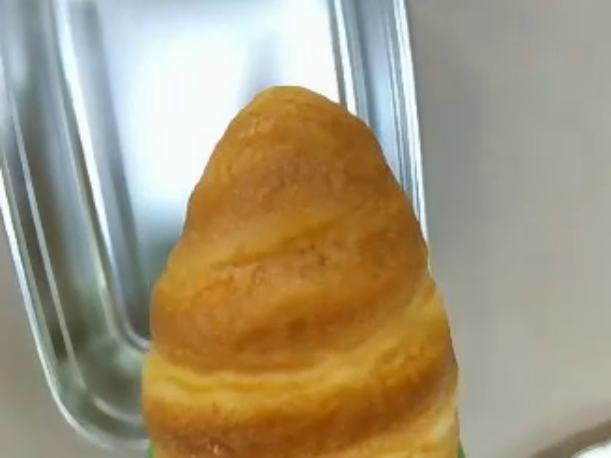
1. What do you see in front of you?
A golden-brown, cone-shaped spiral pastry is seen close up, with a shiny metal tray behind it on a pale surface.
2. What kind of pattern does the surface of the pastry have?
Spiral ridges in bands
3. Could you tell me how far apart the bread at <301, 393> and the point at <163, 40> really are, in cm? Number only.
17.0
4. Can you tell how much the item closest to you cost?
No, the photo can't show that.
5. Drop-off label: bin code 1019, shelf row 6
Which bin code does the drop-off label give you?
1019
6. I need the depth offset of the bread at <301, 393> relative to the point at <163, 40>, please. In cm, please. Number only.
-13.3
